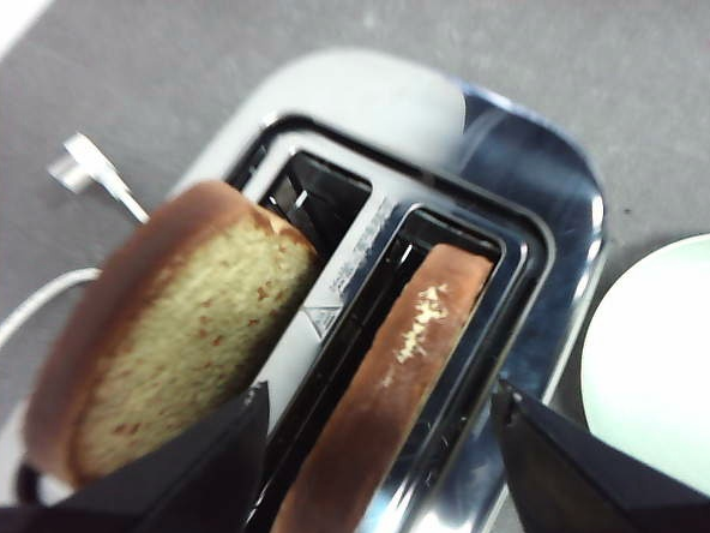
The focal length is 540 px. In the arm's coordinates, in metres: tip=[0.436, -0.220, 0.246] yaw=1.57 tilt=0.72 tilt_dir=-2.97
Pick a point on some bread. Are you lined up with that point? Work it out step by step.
Bread: pixel (366, 431)
Where the gripper would land if lowered vertically: (401, 431)
Offset right in the picture ≈ -0.009 m
Offset up in the picture ≈ 0.000 m
Picture right, in the arm's axes = (cos(yaw), sin(yaw)) = (cos(1.57), sin(1.57)) = (0.001, 1.000)
Picture up, in the arm's axes = (-sin(yaw), cos(yaw)) = (-1.000, 0.001)
Move = offset right · picture right + offset up · picture up = -0.009 · (0.001, 1.000) + 0.000 · (-1.000, 0.001) = (0.000, -0.009) m
Goal = tip + move = (0.436, -0.220) + (0.000, -0.009) = (0.436, -0.229) m
Distance to move = √(0.000² + (-0.009)²) = 0.009 m
Lined up (within 0.02 m)? 0.009 < 0.02, so yes
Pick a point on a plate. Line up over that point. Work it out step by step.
Plate: pixel (669, 347)
Where the gripper would land if lowered vertically: (401, 431)
Offset right in the picture ≈ 0.146 m
Offset up in the picture ≈ 0.067 m
Picture right, in the arm's axes = (cos(yaw), sin(yaw)) = (cos(1.57), sin(1.57)) = (0.001, 1.000)
Picture up, in the arm's axes = (-sin(yaw), cos(yaw)) = (-1.000, 0.001)
Move = offset right · picture right + offset up · picture up = 0.146 · (0.001, 1.000) + 0.067 · (-1.000, 0.001) = (-0.067, 0.146) m
Goal = tip + move = (0.436, -0.220) + (-0.067, 0.146) = (0.369, -0.074) m
Distance to move = √((-0.067)² + 0.146²) = 0.161 m
Lined up before the move (within 0.02 m)? 0.161 ≥ 0.02, so no
